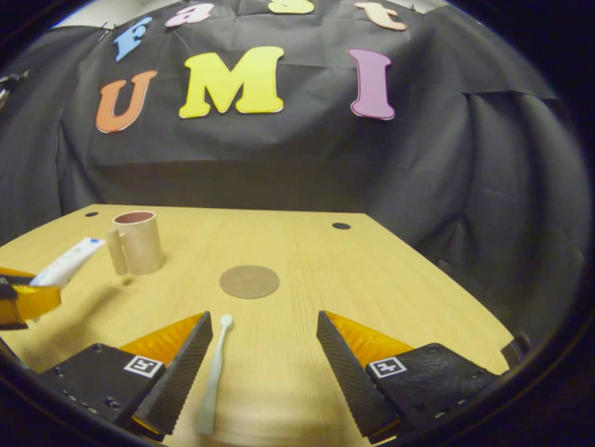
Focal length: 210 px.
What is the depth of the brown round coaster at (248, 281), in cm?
34.3
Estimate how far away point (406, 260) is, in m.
0.398
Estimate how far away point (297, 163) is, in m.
0.666
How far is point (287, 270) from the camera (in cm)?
37.5
